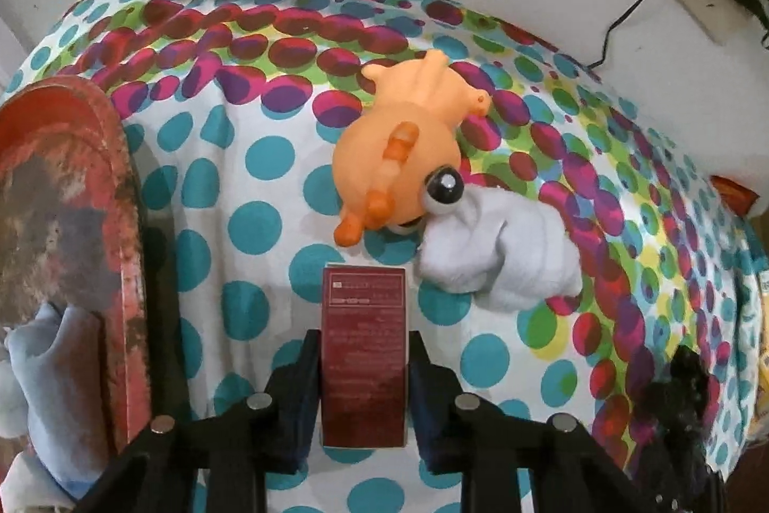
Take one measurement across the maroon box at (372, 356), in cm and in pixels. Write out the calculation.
Physical size ~ 2.9 cm
Edge pixels: (321, 356), (407, 357)
Apparent size = sqrt((407 - 321)**2 + (357 - 356)**2) = 86 px
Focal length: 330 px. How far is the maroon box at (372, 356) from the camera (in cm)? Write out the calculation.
Depth = focal length * physical size / apparent size = 330 * 2.9 / 86 = 11.1 cm
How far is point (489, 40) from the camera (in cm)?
18.6
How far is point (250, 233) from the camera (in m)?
0.138
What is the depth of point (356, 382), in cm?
10.2
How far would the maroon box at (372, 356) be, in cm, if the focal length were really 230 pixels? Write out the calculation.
Depth = focal length * physical size / apparent size = 230 * 2.9 / 86 = 7.8 cm
